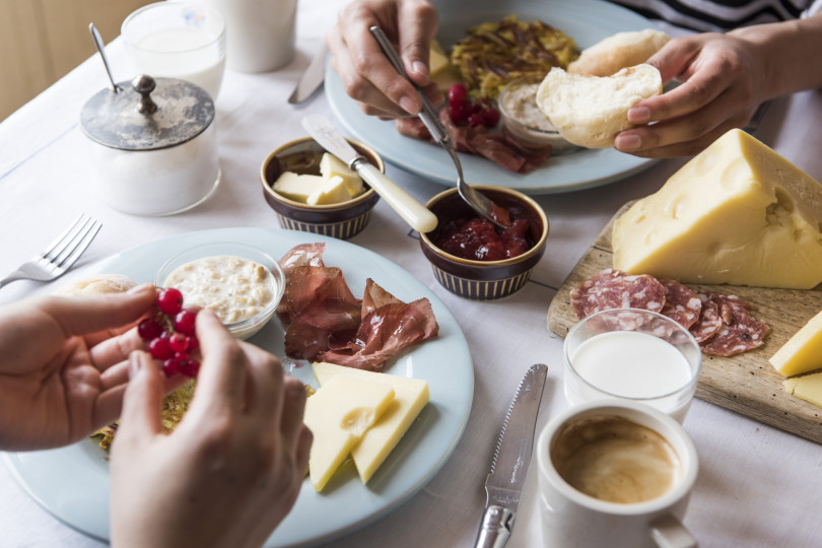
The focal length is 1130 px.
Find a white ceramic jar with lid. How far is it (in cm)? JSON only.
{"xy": [152, 145], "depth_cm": 77.4}
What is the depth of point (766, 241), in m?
0.732
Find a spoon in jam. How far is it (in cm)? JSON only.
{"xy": [444, 141], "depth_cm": 81.3}
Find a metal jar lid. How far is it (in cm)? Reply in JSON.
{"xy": [147, 114], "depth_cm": 79.2}
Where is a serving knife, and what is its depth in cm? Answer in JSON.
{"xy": [370, 174], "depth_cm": 79.4}
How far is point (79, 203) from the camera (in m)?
0.831
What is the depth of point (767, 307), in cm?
73.6
